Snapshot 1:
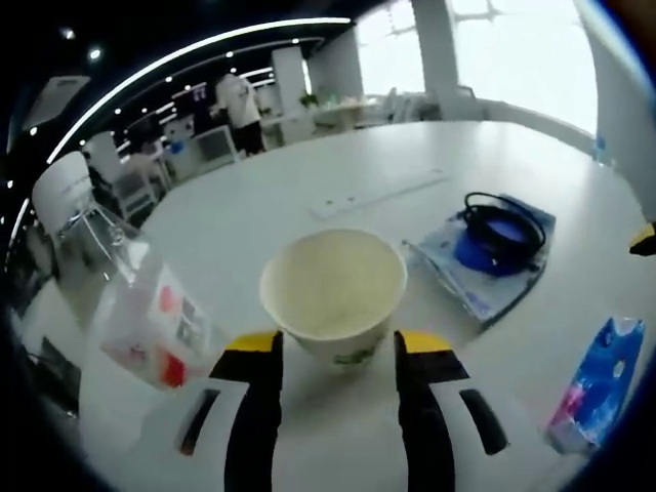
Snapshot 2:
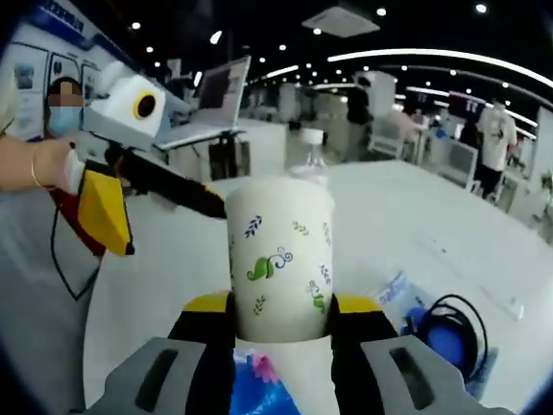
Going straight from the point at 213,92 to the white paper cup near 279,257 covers 2.6 feet.
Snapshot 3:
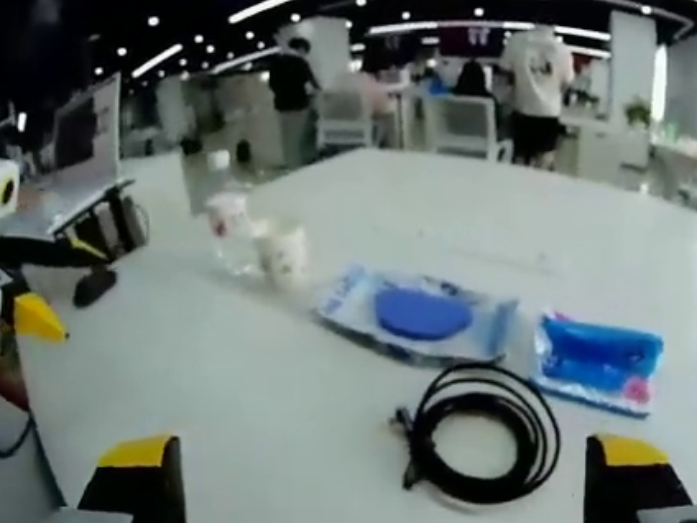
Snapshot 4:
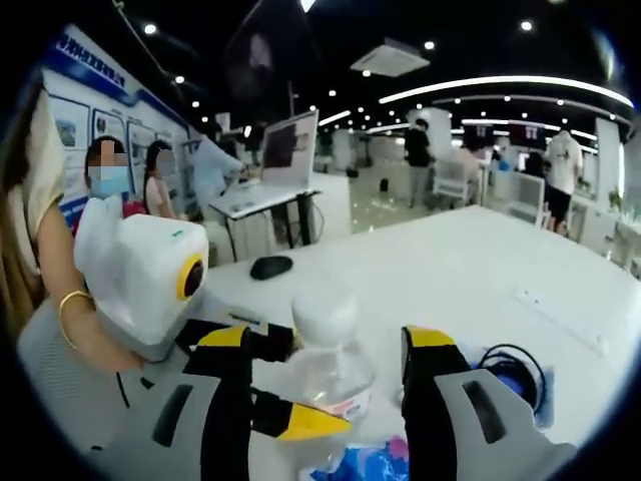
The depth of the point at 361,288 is 1.3 feet.
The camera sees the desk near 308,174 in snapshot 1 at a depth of 1.5 feet.
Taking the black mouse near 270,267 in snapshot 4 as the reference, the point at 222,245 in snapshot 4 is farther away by 3.6 feet.
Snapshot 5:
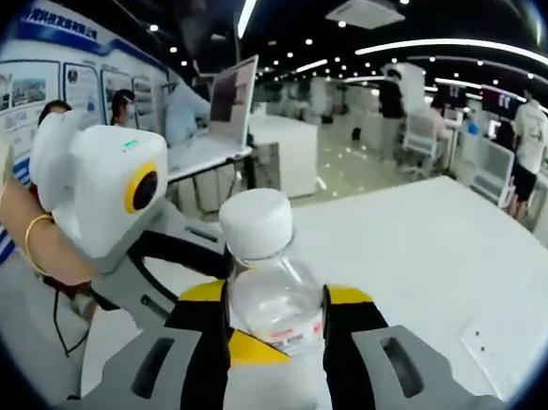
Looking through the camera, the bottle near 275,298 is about 0.3 feet away.
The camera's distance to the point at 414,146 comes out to 6.9 feet.
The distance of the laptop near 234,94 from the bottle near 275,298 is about 1.7 feet.
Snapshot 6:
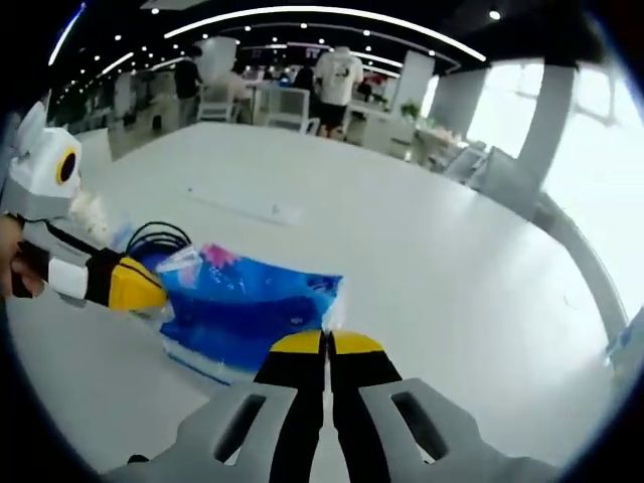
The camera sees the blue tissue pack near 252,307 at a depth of 0.4 feet.
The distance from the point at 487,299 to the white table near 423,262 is 0.5 feet.
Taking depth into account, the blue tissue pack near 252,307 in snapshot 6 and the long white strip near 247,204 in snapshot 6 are 0.9 feet apart.
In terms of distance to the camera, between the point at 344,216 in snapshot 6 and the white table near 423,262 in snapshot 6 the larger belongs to the point at 344,216 in snapshot 6.
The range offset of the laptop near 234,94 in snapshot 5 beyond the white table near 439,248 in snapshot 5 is 0.5 feet.
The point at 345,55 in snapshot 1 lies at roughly 11.1 feet from the camera.
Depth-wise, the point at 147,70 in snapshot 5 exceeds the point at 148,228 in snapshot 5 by 7.9 feet.
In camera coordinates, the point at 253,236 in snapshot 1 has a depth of 0.9 feet.
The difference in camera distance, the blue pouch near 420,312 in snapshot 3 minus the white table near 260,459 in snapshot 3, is 0.4 feet.
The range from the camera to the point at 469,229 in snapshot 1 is 0.7 feet.
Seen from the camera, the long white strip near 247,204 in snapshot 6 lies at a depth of 1.2 feet.
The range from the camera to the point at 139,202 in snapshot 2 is 1.5 feet.
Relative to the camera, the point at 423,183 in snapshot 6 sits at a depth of 2.1 feet.
